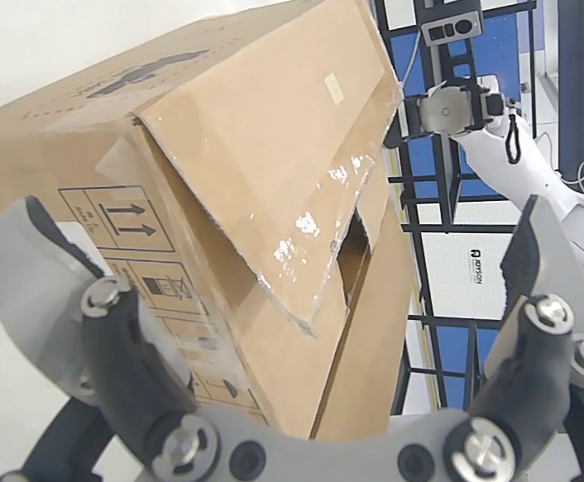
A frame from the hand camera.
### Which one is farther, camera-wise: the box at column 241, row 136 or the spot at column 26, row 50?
the spot at column 26, row 50

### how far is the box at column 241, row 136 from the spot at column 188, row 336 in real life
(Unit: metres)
0.099 m

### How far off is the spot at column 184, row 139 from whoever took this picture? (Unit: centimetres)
13.7 cm

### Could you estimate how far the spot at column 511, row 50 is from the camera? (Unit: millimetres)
2403 mm

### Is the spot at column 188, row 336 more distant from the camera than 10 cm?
yes

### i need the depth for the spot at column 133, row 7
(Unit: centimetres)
31.7 cm

